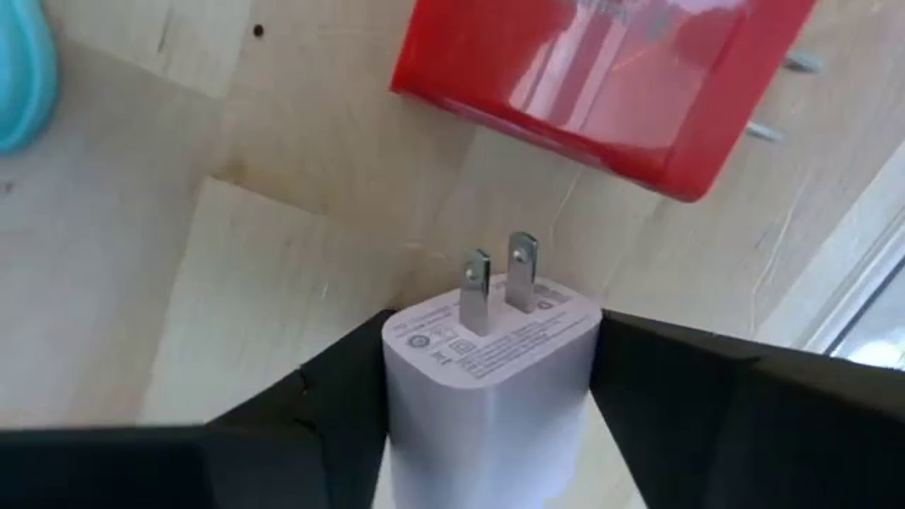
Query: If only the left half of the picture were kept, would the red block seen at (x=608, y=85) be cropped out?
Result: Yes.
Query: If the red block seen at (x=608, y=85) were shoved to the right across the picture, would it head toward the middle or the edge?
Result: The edge.
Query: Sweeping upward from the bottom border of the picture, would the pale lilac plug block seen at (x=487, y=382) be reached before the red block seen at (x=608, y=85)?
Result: Yes.
